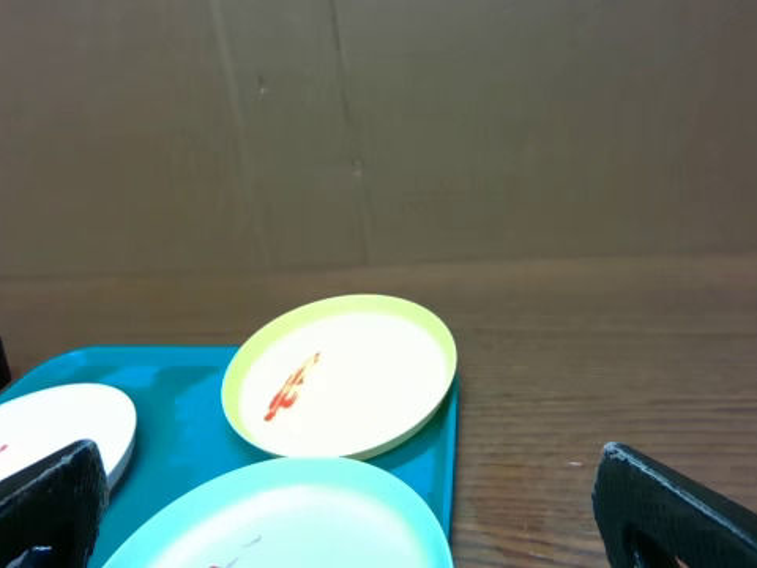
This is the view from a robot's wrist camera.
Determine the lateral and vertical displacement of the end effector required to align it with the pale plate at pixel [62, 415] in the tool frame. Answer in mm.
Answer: Shift 246 mm left and 213 mm down.
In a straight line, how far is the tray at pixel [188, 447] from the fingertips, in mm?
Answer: Looks like 330 mm.
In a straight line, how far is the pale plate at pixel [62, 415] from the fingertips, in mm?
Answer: Looks like 426 mm.
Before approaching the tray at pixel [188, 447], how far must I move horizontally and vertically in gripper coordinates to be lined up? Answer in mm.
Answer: Go 122 mm left and 205 mm down.
